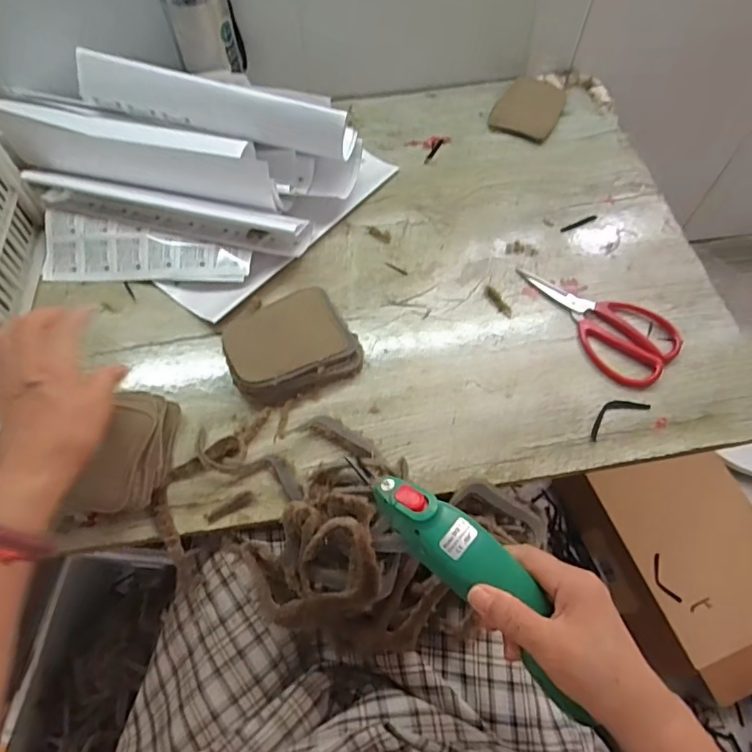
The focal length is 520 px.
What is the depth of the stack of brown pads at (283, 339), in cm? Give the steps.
Opposite edges: (233, 382), (355, 335)
True span across the view ~ 13.8 cm
Span in the image = sqrt((355 - 233)**2 + (382 - 335)**2) = 131 px
Distance = focal length * true span / span in the image = 520 * 13.8 / 131 = 54.8 cm
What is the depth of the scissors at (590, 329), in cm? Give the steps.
Opposite edges: (521, 278), (677, 331)
True span across the view ~ 18.5 cm
Span in the image = sqrt((677 - 521)**2 + (331 - 278)**2) = 165 px
Distance = focal length * true span / span in the image = 520 * 18.5 / 165 = 58.3 cm
